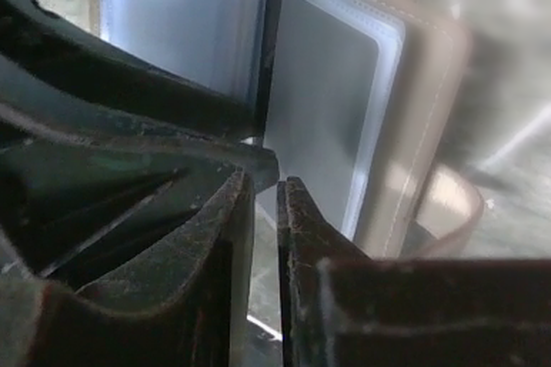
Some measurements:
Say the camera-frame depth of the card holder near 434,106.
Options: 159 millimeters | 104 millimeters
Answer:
159 millimeters
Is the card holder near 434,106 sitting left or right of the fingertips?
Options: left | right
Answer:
right
